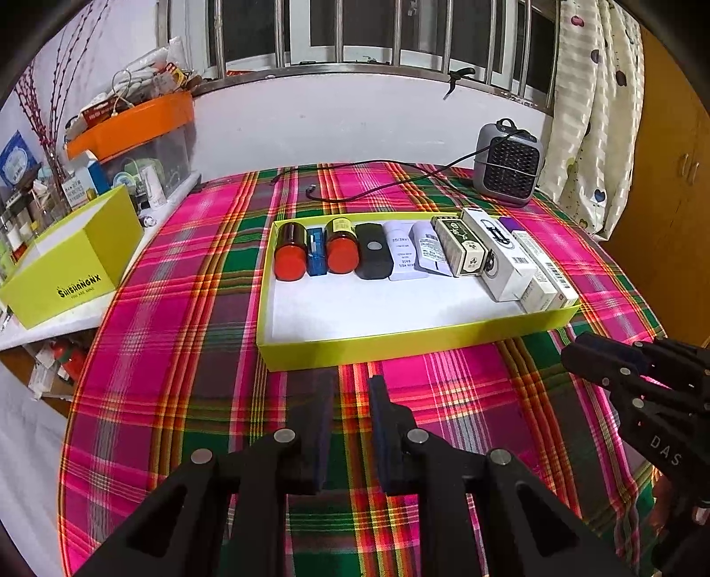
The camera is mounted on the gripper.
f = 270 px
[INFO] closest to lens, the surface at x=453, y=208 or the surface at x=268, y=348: the surface at x=268, y=348
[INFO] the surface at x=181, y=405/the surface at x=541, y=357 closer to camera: the surface at x=181, y=405
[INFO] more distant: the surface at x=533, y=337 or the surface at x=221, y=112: the surface at x=221, y=112
